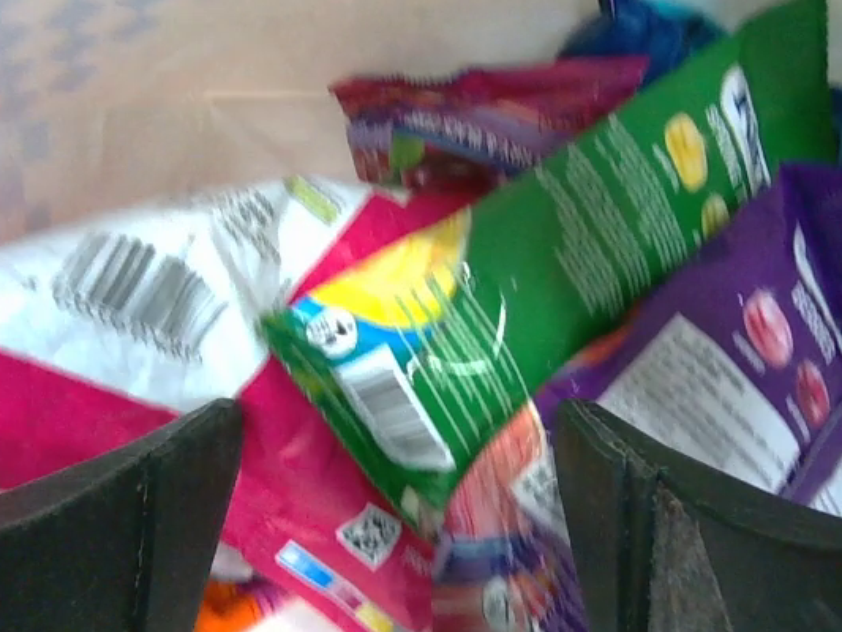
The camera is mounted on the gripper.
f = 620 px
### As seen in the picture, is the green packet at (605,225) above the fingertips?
Yes.

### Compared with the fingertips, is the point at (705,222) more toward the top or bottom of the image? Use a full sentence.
The point at (705,222) is nearer the top of the image than the fingertips.

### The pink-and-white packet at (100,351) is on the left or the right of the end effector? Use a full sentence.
With respect to the fingers, the pink-and-white packet at (100,351) is located on the left.

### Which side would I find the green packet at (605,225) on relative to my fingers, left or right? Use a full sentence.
To reach the green packet at (605,225), the hand has to go right.

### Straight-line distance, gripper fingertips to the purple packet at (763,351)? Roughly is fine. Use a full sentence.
The purple packet at (763,351) lies roughly 9 centimeters from the fingertips.

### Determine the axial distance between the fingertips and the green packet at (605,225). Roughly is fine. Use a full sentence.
Along the gripper's pointing direction, the green packet at (605,225) lies ahead of the fingertips by 4 centimeters.

